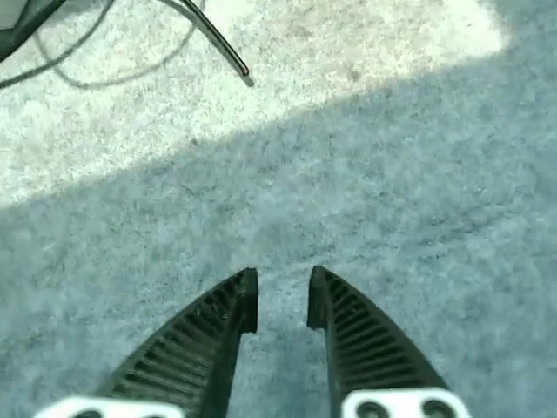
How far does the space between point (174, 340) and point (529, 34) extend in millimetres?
185

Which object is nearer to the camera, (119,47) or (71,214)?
(71,214)

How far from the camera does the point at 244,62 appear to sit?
194 mm

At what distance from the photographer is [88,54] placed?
8.55 inches

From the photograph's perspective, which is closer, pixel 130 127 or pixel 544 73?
pixel 544 73

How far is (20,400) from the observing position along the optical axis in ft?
0.535

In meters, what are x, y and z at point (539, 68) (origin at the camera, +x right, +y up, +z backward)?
(0.104, 0.059, -0.163)

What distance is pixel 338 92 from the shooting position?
7.02 inches

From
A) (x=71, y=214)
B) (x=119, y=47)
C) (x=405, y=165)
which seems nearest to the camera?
(x=405, y=165)

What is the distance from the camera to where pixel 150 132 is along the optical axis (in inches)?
7.56

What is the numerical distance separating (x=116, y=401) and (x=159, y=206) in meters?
0.112

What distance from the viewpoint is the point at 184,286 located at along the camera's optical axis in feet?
0.538

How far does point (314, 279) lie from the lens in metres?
0.120

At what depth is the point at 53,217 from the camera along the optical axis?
0.187 m

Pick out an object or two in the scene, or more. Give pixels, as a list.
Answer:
- dark cable (222, 44)

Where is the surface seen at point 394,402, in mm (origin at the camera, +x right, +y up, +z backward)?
(21, -38, -78)

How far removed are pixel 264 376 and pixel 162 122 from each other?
12.6 cm

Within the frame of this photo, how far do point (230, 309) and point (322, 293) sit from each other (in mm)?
27
